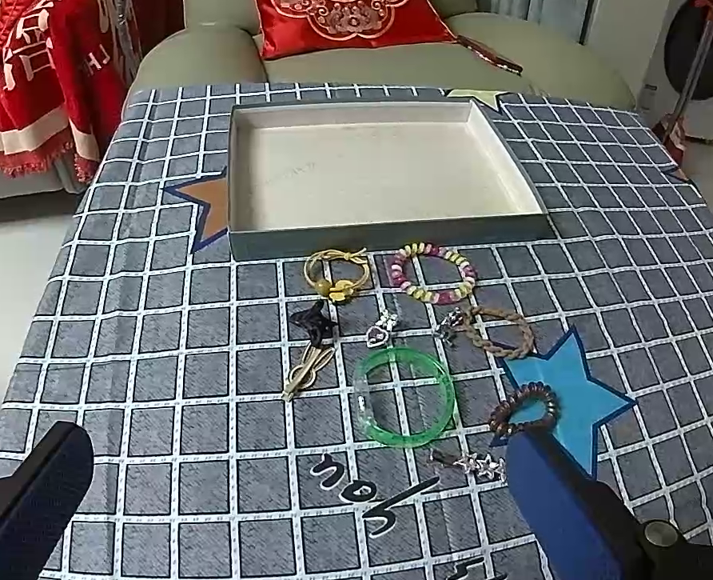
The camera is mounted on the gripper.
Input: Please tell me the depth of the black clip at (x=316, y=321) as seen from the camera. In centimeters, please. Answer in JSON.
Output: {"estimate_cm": 37.5}
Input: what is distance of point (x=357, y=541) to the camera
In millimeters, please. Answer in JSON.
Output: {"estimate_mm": 280}
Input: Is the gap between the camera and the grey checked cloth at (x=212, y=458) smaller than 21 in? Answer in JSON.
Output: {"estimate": true}
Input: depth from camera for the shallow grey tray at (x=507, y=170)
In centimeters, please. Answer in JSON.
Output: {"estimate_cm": 50.2}
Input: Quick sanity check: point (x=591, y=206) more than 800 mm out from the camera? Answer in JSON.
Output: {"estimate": false}
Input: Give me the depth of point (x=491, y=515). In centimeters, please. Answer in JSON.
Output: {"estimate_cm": 29.4}
